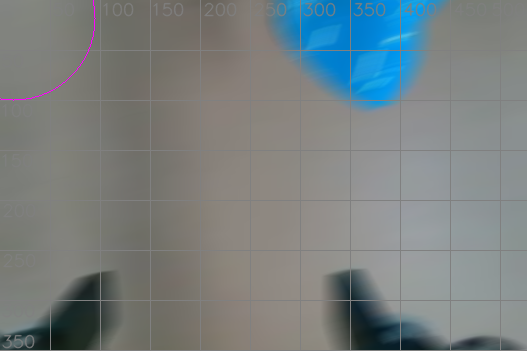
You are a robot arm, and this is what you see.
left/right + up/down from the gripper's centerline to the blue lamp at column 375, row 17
Adjust 10cm right and 13cm up.

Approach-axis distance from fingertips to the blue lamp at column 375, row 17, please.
That'd be 13cm.

